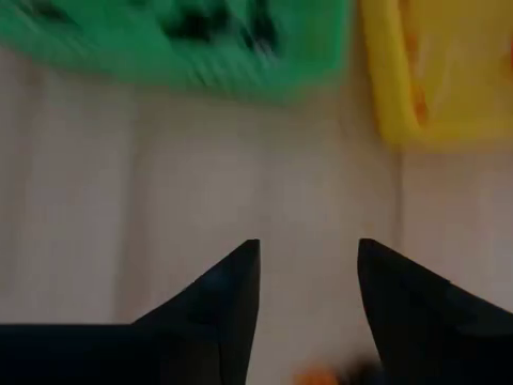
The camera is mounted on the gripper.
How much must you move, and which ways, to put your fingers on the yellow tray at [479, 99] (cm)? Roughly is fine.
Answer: 10 to the right, 4 up, 10 forward
